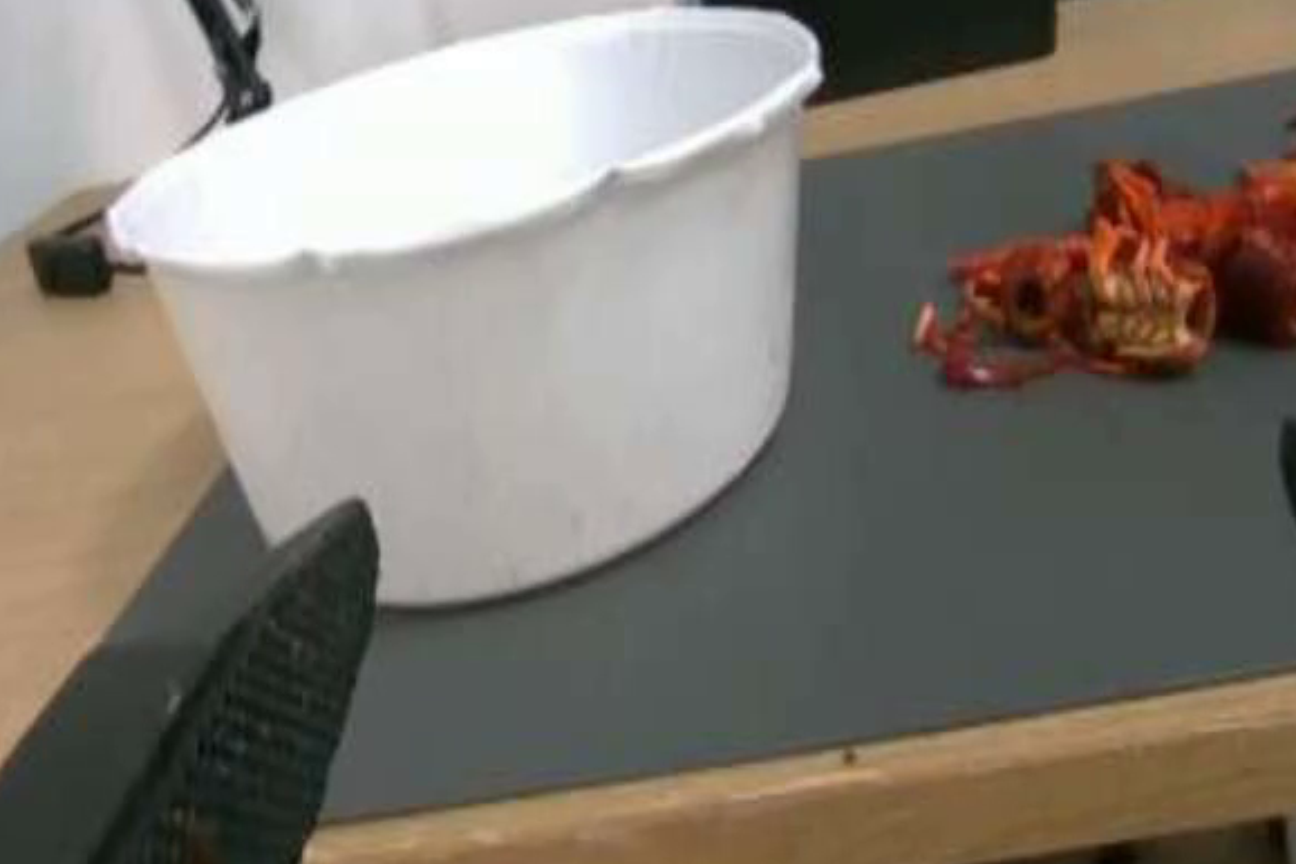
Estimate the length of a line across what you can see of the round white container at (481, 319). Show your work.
Physical span ≈ 17.7 cm
Endpoints: (208, 411), (798, 214)
Span in pixels = √((798 - 208)² + (411 - 214)²) = 622 px
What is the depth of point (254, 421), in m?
0.30
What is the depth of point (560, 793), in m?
0.25
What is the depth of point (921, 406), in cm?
36.8
